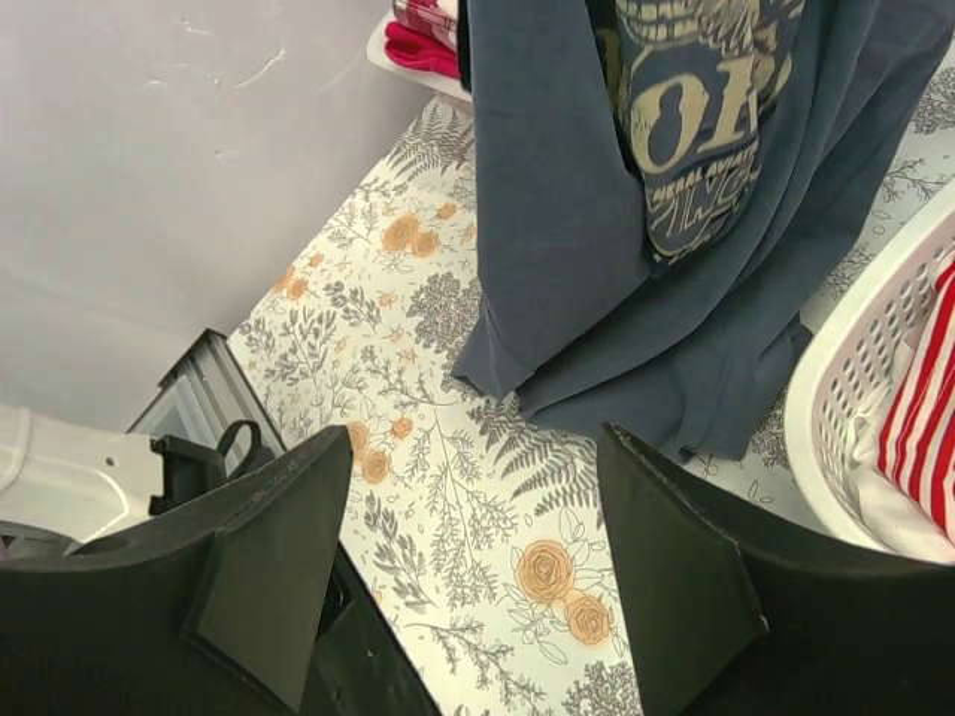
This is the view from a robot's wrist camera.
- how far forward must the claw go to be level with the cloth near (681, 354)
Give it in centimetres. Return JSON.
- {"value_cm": 14.5}
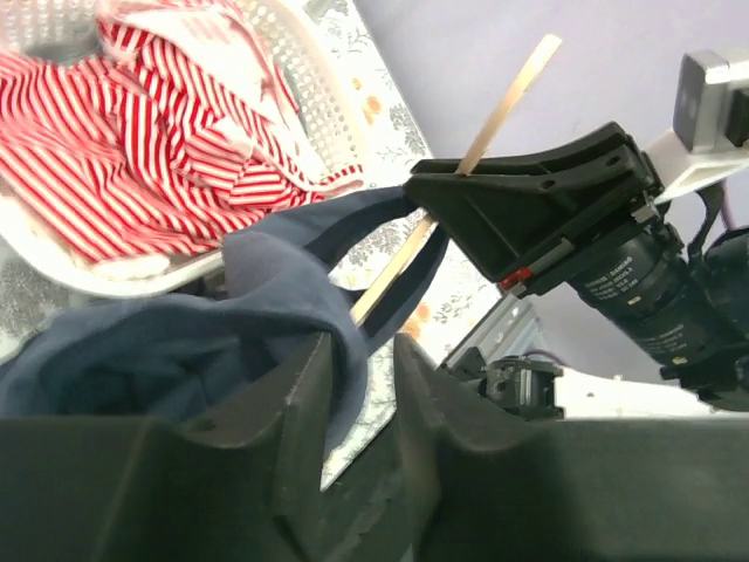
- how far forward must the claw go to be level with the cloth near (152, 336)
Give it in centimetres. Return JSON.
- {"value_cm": 1.3}
